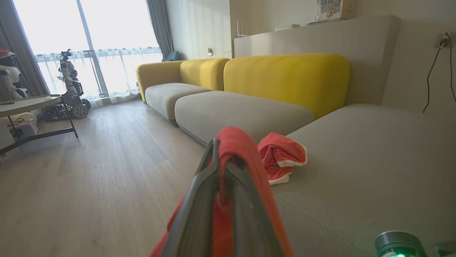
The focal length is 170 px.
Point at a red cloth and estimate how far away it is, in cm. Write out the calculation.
Location: (282, 152)
Endpoints: (276, 133), (289, 172)
Apparent size = sqrt((289 - 276)^2 + (172 - 133)^2) = 41 px
Actual size ≈ 12.2 cm
Depth = focal length * actual size / apparent size = 170 * 12.2 / 41 = 50.6 cm
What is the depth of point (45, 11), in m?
2.56
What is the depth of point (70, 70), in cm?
248.3
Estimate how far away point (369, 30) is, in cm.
105.0
